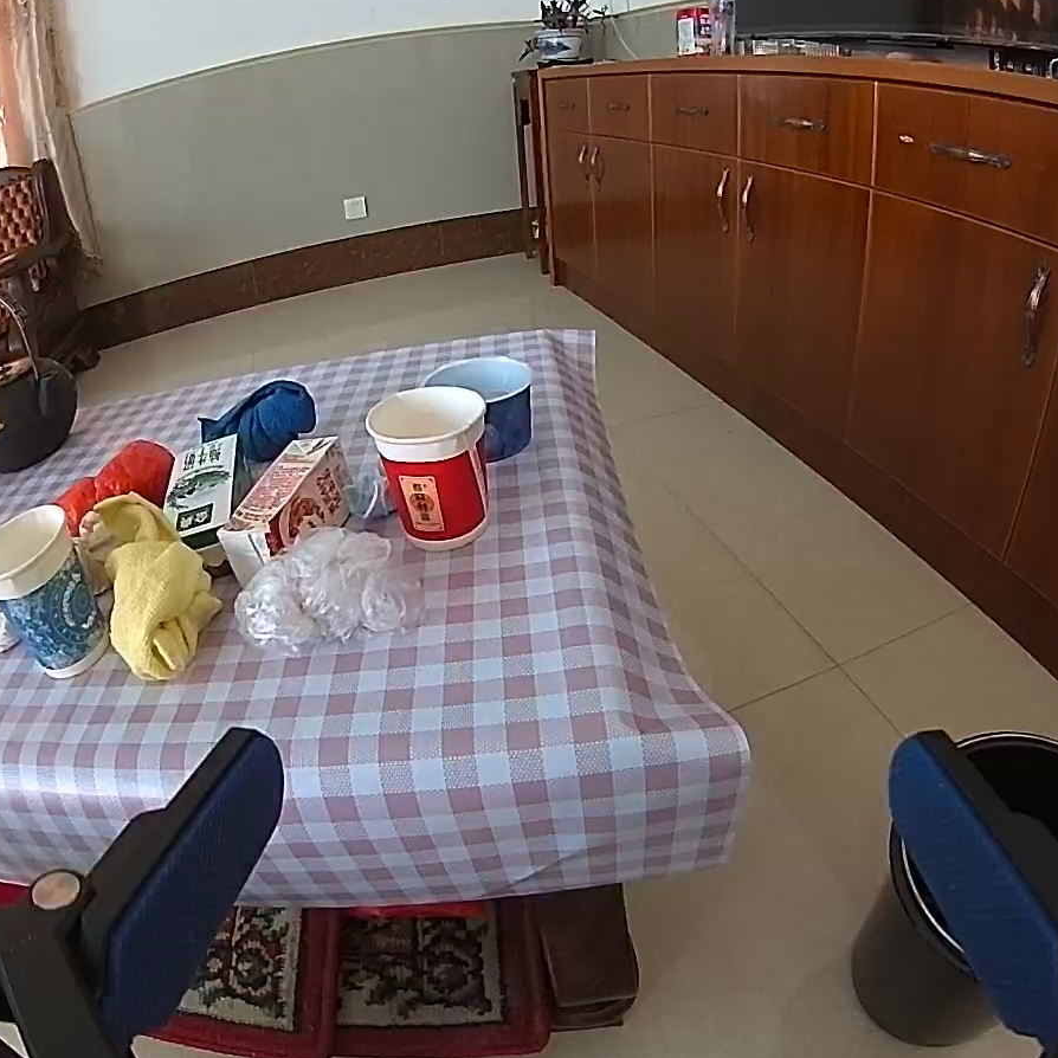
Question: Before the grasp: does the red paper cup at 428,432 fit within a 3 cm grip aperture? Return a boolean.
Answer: false

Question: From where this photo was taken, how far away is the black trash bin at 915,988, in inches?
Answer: That's 18.1 in.

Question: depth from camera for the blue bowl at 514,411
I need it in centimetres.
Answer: That's 49.9 cm.

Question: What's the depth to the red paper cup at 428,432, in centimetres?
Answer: 41.8 cm.

